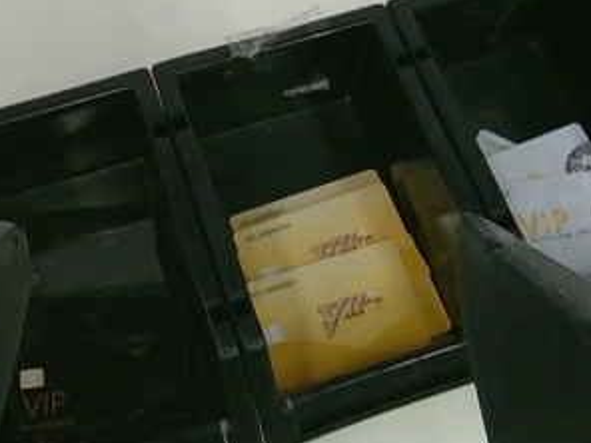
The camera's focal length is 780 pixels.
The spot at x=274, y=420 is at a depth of 34 centimetres.
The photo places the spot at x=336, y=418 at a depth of 36 centimetres.
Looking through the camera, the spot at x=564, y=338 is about 10 centimetres away.
